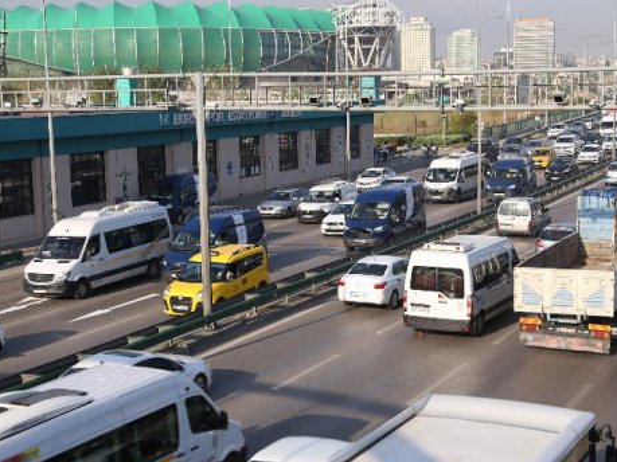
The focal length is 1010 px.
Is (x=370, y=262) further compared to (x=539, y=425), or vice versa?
(x=370, y=262)

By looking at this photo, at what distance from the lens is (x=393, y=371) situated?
20118 millimetres

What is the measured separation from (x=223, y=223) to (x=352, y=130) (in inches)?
1462

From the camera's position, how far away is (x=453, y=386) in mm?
18883

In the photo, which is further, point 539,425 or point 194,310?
point 194,310

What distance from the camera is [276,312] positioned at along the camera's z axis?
25.9 m

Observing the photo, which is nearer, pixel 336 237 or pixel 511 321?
pixel 511 321

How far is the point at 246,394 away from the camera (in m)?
18.8

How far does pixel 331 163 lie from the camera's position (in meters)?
66.2

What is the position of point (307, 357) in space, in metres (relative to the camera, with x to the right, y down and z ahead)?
(-0.03, 2.68, 21.30)

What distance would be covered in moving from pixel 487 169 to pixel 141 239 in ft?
90.9

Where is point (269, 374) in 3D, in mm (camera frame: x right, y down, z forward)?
(-771, 2844, 20101)

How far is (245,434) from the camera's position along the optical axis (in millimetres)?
16430

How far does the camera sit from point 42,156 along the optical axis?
42200mm

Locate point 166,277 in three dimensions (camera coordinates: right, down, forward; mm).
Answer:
(-4382, 1432, 31422)

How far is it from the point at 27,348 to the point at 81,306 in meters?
4.95

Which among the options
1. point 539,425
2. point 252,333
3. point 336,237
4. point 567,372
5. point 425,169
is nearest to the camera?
point 539,425

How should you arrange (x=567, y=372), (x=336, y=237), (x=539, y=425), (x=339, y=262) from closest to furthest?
(x=539, y=425), (x=567, y=372), (x=339, y=262), (x=336, y=237)

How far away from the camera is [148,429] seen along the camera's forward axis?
40.2ft

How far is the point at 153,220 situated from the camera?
32367 millimetres

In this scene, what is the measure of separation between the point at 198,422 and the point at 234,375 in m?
6.99

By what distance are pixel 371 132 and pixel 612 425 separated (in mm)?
56403

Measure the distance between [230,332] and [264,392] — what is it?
16.1 ft
